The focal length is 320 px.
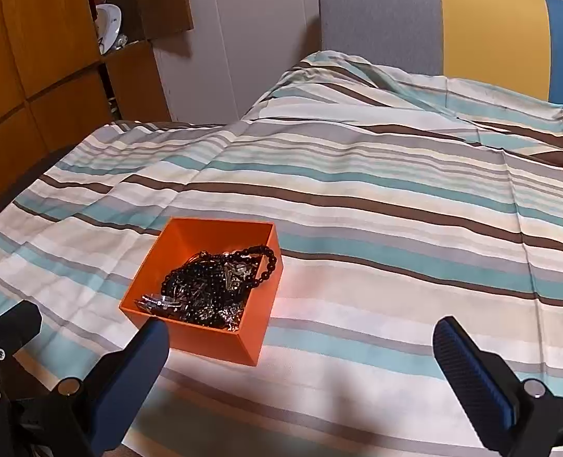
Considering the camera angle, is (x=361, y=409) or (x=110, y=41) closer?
(x=361, y=409)

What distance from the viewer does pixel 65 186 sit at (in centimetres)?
51.0

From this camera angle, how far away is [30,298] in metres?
0.300

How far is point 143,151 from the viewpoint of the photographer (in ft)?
1.797

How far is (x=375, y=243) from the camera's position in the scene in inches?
11.84

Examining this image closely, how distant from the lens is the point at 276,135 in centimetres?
48.6

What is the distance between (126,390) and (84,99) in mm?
1377

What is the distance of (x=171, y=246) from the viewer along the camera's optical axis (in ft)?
0.917

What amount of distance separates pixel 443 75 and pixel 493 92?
0.549 ft

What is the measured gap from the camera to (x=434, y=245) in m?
0.292

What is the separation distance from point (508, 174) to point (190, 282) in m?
0.419

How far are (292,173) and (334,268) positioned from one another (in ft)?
0.550

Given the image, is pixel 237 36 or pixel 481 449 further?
pixel 237 36

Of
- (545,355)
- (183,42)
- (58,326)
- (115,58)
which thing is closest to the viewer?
(545,355)

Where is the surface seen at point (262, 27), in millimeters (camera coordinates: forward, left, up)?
(1182, 92, 866)

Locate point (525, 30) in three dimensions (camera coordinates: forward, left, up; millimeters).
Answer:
(618, -733, 616)

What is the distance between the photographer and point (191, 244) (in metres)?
0.297

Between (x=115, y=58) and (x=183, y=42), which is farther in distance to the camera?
(x=183, y=42)

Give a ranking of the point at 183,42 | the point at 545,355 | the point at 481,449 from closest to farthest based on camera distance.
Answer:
the point at 481,449, the point at 545,355, the point at 183,42

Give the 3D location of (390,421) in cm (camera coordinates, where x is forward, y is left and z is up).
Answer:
(17.5, -7.1, -12.8)

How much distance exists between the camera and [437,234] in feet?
0.991

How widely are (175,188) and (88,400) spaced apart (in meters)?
0.387

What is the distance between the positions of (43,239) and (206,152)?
11.46 inches
